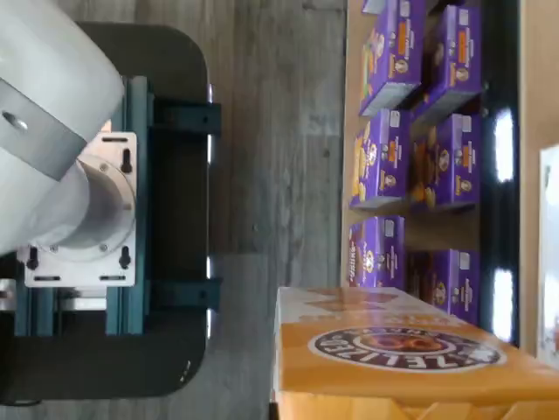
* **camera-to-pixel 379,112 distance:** 32.7 inches.
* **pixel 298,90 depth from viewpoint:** 42.9 inches.
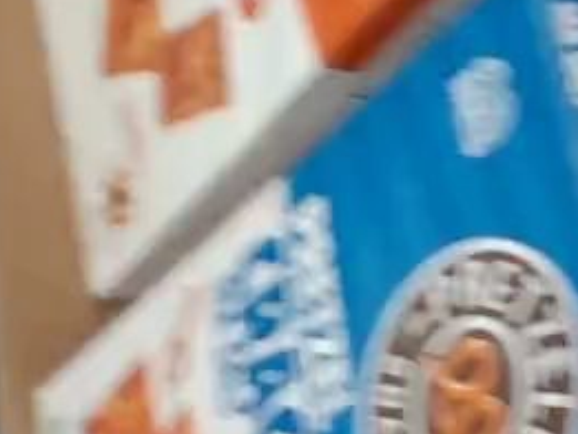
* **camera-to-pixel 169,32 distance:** 15.1 inches.
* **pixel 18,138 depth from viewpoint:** 17.0 inches.
